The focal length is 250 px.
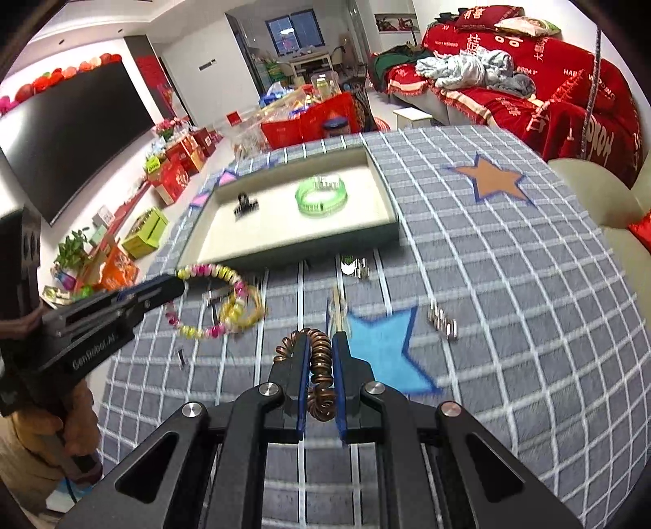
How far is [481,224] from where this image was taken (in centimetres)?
25.3

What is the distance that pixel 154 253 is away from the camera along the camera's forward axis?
4.997 feet

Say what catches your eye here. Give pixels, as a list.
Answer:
- copper-brown spiral coil hair tie (320, 358)

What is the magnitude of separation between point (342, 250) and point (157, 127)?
3.313 metres

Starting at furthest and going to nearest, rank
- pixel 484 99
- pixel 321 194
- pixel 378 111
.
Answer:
pixel 378 111, pixel 484 99, pixel 321 194

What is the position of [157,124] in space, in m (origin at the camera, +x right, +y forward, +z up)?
(-2.005, 2.194, 1.918)

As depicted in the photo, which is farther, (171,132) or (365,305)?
(171,132)

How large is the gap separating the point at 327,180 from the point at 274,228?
0.111 metres

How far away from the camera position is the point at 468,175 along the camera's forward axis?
31.4 centimetres

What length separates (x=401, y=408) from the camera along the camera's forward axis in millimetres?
63

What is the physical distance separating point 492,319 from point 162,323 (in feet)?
1.276

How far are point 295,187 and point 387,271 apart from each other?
0.751 ft

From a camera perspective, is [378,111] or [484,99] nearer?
[484,99]

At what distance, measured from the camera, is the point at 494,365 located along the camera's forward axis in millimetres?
163

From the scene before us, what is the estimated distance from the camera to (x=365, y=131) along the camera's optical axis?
0.902 m

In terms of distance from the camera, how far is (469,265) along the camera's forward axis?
0.227 metres

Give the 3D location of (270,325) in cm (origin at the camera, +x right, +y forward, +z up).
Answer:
(-4.9, 24.9, -4.8)

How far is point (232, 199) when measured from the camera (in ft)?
1.417
